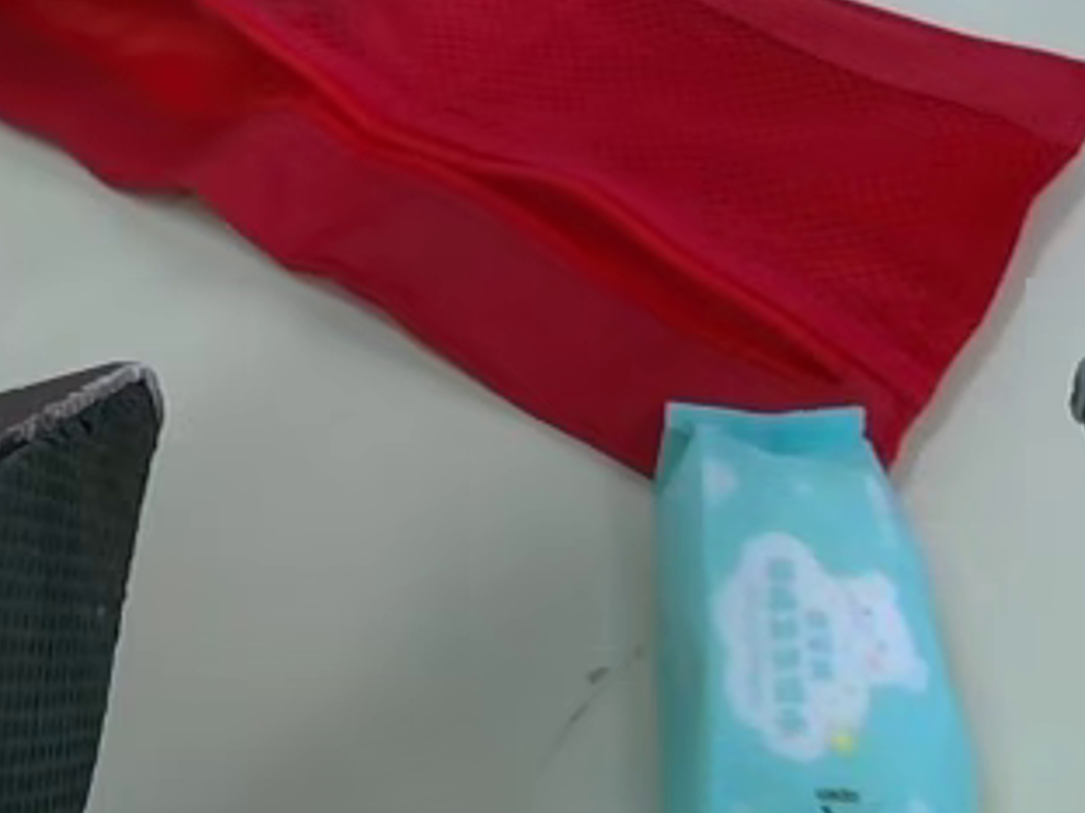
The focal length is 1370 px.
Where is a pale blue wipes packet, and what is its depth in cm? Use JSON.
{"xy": [822, 786], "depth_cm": 19.9}
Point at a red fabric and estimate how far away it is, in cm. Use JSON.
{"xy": [634, 175], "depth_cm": 32.5}
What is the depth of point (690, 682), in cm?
21.7
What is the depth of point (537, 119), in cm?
33.8
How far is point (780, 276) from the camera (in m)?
0.301
